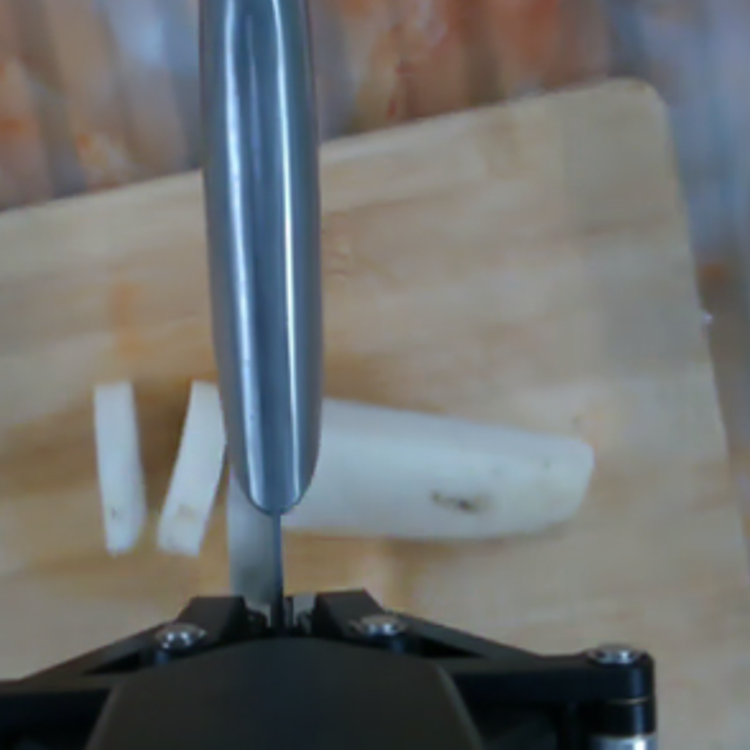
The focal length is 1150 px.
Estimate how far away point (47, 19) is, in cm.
32.3
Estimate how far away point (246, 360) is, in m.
0.165
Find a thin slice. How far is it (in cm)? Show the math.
Position in the image: (113, 394)
Endpoints: (110, 383), (129, 550)
Apparent span = sqrt((129 - 110)^2 + (550 - 383)^2) = 168 px
Physical span ≈ 4.5 cm
Distance from the camera = focal length * physical span / apparent span = 1150 * 4.5 / 168 = 30.8 cm
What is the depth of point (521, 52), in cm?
32.0
